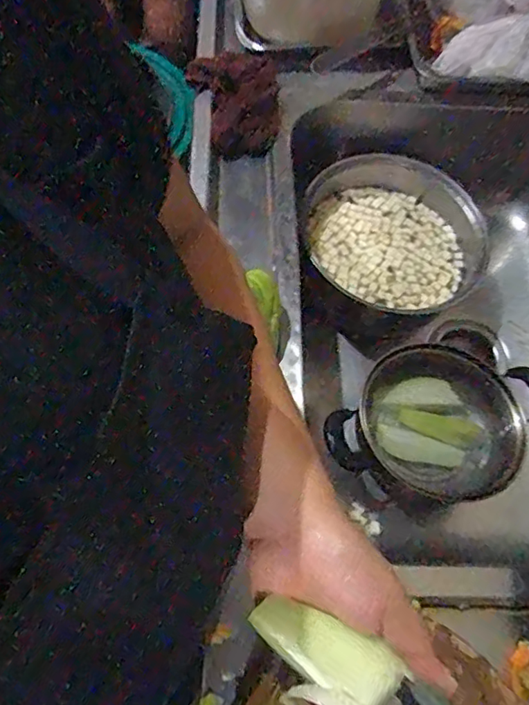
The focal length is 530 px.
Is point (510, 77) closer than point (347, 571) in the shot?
No

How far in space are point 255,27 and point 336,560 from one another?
2.434 ft

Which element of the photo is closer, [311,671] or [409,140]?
[311,671]

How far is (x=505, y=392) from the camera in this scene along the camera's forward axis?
67.0cm

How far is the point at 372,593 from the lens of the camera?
0.948 feet

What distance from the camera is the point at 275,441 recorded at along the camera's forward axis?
0.320 m

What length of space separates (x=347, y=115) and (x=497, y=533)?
586mm

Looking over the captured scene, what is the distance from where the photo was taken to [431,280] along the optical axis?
0.744 metres

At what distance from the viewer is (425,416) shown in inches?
27.38

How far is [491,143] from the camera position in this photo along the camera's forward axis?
2.549 ft

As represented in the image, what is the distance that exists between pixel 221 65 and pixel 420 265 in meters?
0.384

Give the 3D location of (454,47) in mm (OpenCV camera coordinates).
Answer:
(267, -429, 739)

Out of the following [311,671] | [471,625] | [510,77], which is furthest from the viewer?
[510,77]

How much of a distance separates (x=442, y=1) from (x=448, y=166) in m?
0.242

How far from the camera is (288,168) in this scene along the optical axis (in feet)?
2.171

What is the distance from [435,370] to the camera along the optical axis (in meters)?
0.695

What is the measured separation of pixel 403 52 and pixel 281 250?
35.2cm

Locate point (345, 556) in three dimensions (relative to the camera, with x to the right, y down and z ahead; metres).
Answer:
(0.043, 0.108, 0.294)

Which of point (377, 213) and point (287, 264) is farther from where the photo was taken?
point (377, 213)

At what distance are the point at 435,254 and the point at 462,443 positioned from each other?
263mm

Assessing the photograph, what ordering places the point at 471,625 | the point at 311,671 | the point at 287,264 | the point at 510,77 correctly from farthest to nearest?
the point at 510,77 → the point at 287,264 → the point at 471,625 → the point at 311,671

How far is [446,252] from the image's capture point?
0.766m

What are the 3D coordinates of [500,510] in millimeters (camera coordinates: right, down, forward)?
(298, 198, 705)
